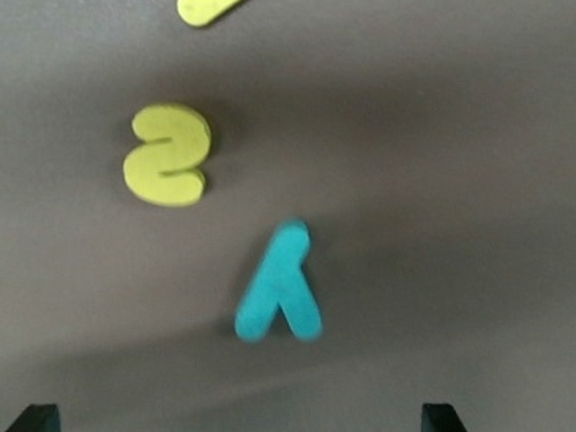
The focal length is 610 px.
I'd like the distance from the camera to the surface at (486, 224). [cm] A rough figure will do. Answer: 17 centimetres
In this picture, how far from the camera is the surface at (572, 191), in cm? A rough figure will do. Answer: 17 centimetres
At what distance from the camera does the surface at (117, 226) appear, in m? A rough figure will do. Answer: 0.16 metres
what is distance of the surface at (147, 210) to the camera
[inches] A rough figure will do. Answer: 6 inches
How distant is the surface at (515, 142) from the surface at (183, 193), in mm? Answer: 90 millimetres
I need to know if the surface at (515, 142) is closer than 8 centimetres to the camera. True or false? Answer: false
